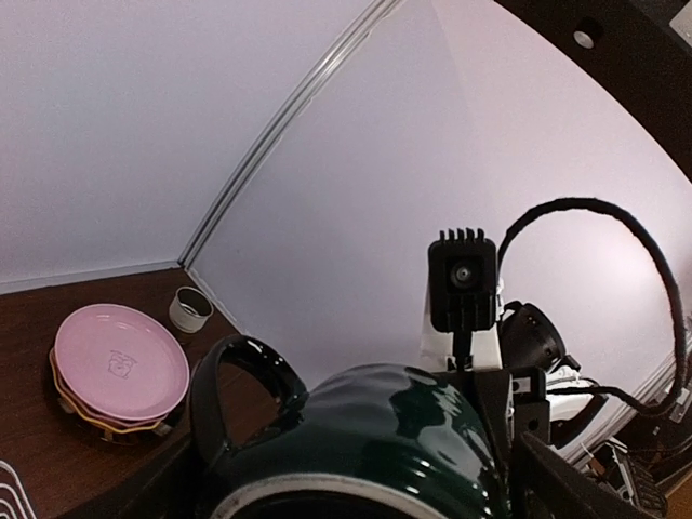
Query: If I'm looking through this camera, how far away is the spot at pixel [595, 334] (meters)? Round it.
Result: about 0.64 m
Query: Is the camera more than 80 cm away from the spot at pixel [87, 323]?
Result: no
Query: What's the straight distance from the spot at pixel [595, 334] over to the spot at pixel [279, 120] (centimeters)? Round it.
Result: about 83 cm
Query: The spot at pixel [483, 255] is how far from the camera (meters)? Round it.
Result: about 0.18 m
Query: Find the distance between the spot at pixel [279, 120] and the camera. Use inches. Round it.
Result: about 30 in
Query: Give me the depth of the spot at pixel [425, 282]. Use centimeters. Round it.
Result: about 73 cm
